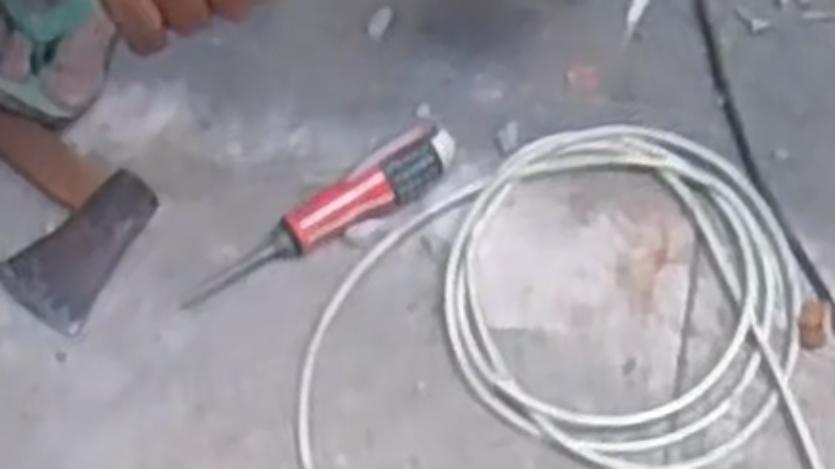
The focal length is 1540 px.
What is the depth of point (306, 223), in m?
0.874
